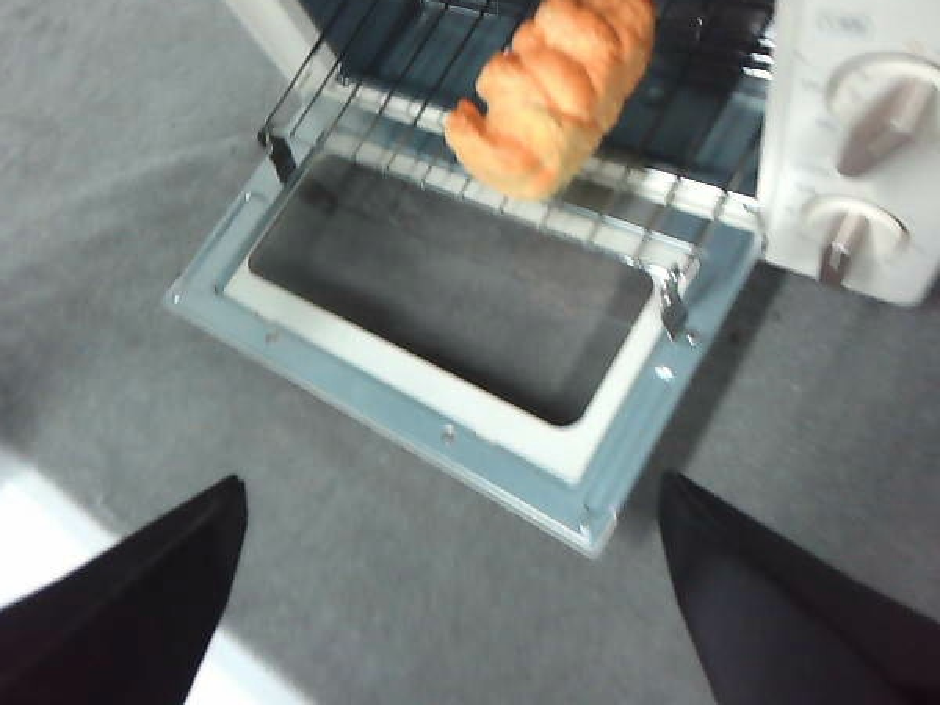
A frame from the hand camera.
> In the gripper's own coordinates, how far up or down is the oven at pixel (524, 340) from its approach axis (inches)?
2.9 in down
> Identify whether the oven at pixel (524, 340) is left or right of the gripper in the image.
right
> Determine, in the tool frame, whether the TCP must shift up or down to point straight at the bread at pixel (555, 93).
up
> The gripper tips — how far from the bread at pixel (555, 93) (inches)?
8.9 in
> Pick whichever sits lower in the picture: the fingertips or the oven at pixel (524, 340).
the fingertips
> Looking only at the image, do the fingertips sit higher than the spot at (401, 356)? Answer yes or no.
no
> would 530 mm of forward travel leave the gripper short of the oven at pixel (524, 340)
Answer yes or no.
no
